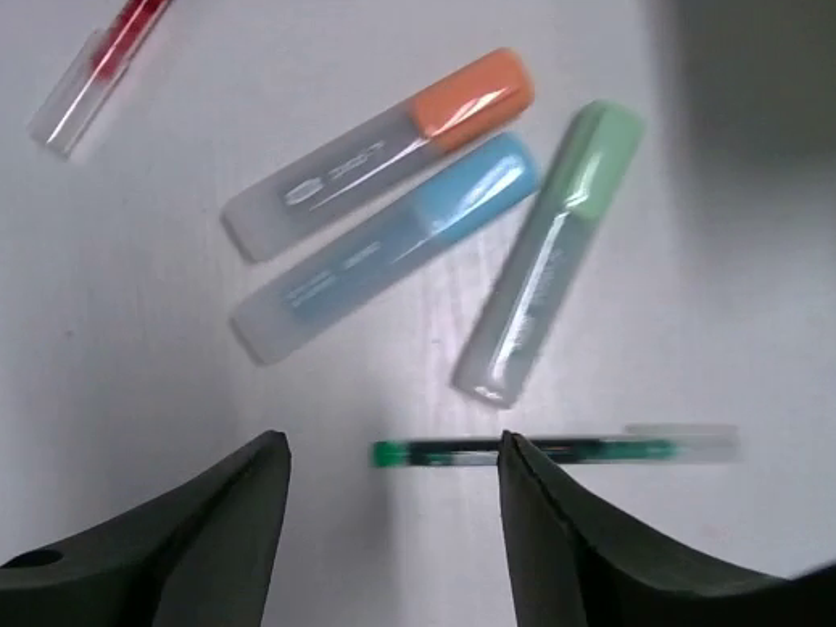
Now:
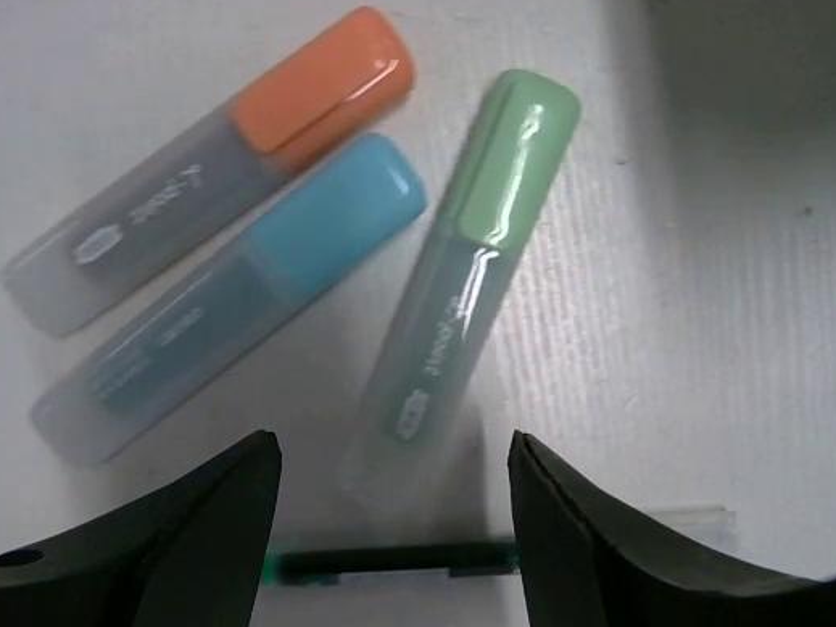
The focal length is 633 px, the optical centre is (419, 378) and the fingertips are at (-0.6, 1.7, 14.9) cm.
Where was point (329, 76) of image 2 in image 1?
[478, 90]
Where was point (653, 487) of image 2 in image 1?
[682, 405]
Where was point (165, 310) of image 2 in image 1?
[351, 241]
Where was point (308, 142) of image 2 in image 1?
[458, 133]
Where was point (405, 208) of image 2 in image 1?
[522, 187]
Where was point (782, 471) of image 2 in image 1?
[771, 400]
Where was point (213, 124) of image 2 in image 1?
[396, 114]
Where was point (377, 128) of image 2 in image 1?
[506, 129]
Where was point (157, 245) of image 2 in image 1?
[344, 196]
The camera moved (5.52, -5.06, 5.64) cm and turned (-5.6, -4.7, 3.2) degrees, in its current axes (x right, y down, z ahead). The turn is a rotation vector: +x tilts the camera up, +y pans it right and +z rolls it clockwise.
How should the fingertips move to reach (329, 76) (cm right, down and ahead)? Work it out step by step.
Same point in image 1: (478, 90)
Lens distortion: small
Corrected for the turn = (478, 90) rotated by (5.6, 4.7, -3.2) degrees = (516, 3)
Parallax in x = 516 − 329 = 187 px
Pixels from centre = 516 − 419 = 97 px
Depth = (focal length × move right − pixels from centre × move ahead) / parallax = (633 × 5.52 − 97 × 5.64) / 187 = (3494.16 − 547.08) / 187 = 2947.08 / 187 = 15.8 cm
Right of the camera = (x − centre x) × depth / focal length = (329 − 419) × 15.8 / 633 = -2.2 cm
Down from the camera = (y − centre y) × depth / focal length = (76 − 378) × 15.8 / 633 = -7.5 cm
Offset = (right, down, depth) − fingertips = (-2.2, -7.5, 15.8) − (-0.6, 1.7, 14.9) = (-1.6, -9.2, 0.9) cm
Between the fingers? no
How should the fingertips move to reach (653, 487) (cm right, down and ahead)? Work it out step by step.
Same point in image 1: (682, 405)
Lens distortion: small
Corrected for the turn = (682, 405) rotated by (5.6, 4.7, -3.2) degrees = (745, 326)
Parallax in y = 326 − 487 = -161 px
Pixels from centre = 326 − 378 = -52 px
Depth = (focal length × move down − pixels from centre × move ahead) / parallax = (633 × (-5.06) − (-52) × 5.64) / (-161) = (-3202.98 − (-293.28)) / (-161) = -2909.7 / (-161) = 18.1 cm
Right of the camera = (x − centre x) × depth / focal length = (653 − 419) × 18.1 / 633 = 6.7 cm
Down from the camera = (y − centre y) × depth / focal length = (487 − 378) × 18.1 / 633 = 3.1 cm
Offset = (right, down, depth) − fingertips = (6.7, 3.1, 18.1) − (-0.6, 1.7, 14.9) = (7.3, 1.4, 3.2) cm
Between the fingers? no
